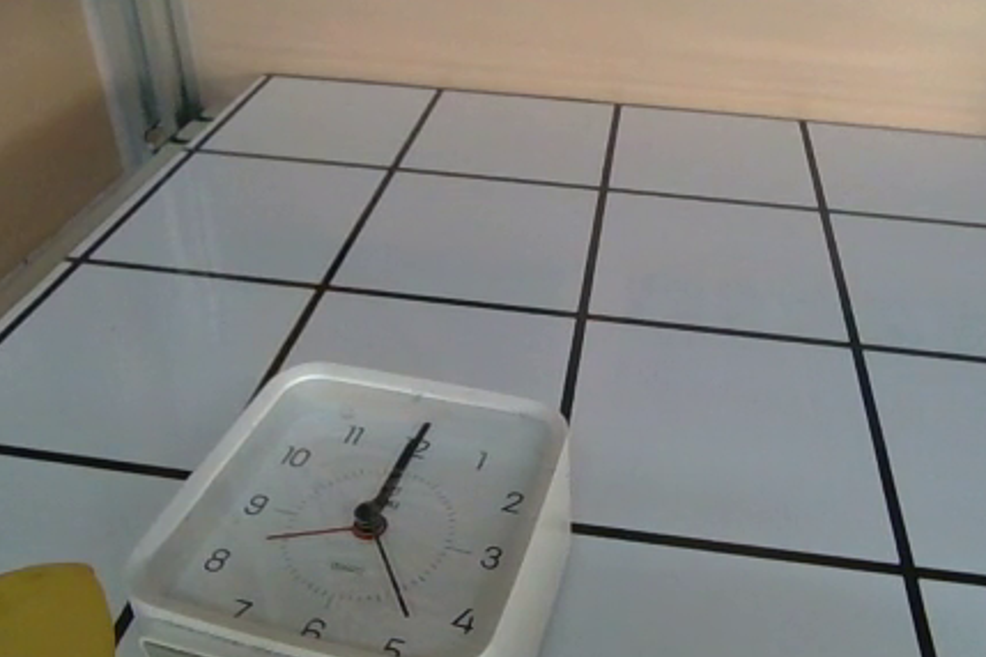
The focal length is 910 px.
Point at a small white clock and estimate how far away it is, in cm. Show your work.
Pixel: (352, 577)
Endpoints: (165, 511), (550, 617)
Apparent size = √((550 − 165)² + (617 − 511)²) = 399 px
Physical size ≈ 9.3 cm
Depth = focal length × physical size ÷ apparent size = 910 × 9.3 ÷ 399 = 21.2 cm
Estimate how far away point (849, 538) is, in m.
0.256
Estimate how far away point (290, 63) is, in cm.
51.9
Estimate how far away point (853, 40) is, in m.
0.467
